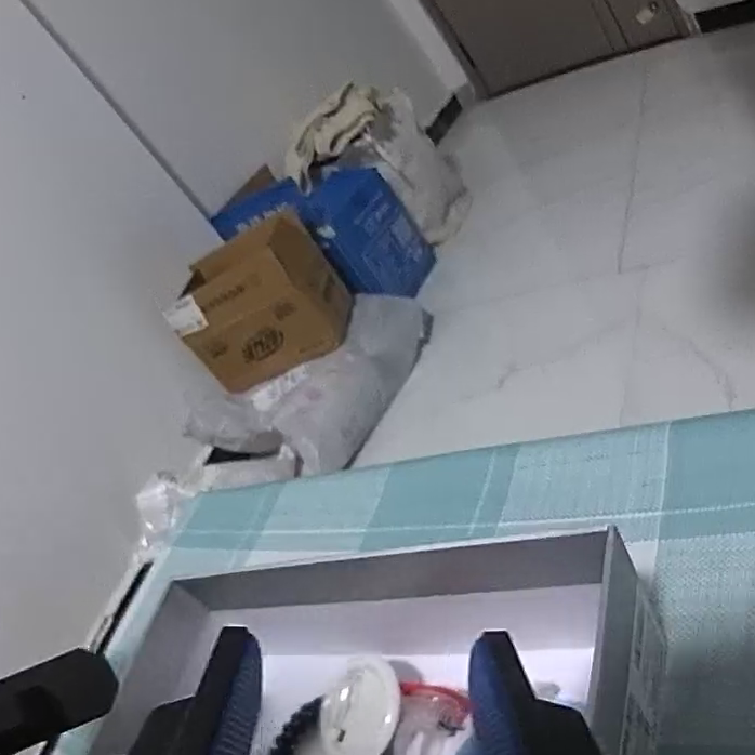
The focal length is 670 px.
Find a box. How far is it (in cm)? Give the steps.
Location: (266, 306)
Endpoints: (195, 352), (328, 263)
Size in pixels = sqrt((328 - 195)**2 + (352 - 263)**2) = 160 px
Physical size ~ 28.9 cm
Distance = focal length * physical size / size in pixels = 670 * 28.9 / 160 = 121.0 cm
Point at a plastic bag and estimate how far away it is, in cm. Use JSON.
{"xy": [326, 404], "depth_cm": 108.7}
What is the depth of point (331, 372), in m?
1.115
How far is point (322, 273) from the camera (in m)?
1.166
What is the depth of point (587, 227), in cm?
122.0
